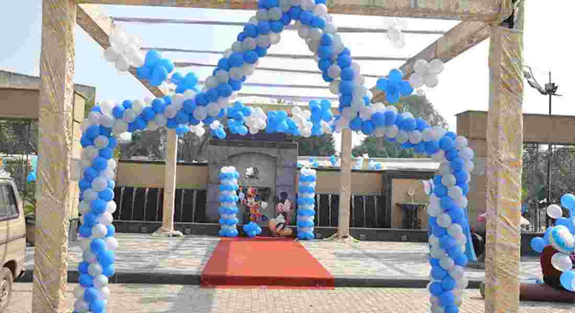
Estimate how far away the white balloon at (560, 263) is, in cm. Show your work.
Opposite edges: (550, 262), (572, 262)
Actual size ~ 29.1 cm
Size in pixels = 572 - 550 = 22 px
Focal length ~ 520 px
Depth = focal length * actual size / size in pixels = 520 * 29.1 / 22 = 687.8 cm
